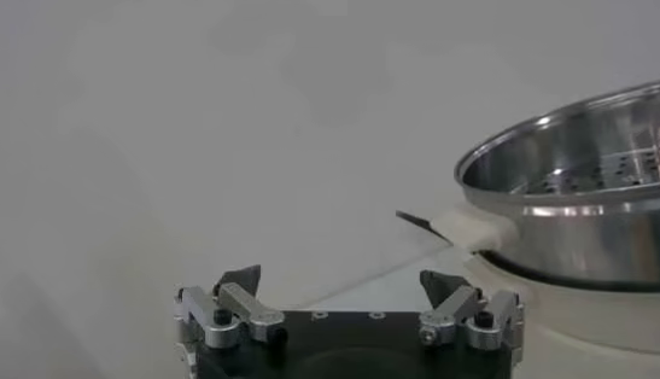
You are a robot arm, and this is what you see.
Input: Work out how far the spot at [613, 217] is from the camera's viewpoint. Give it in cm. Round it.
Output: 26 cm.
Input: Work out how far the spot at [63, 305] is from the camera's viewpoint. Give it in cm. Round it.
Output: 64 cm.
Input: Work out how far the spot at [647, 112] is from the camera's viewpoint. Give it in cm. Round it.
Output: 44 cm.
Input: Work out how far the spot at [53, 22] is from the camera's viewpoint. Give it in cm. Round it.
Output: 60 cm.
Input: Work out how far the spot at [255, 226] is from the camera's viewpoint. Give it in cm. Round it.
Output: 68 cm.
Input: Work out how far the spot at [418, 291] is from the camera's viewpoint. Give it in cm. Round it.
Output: 68 cm.
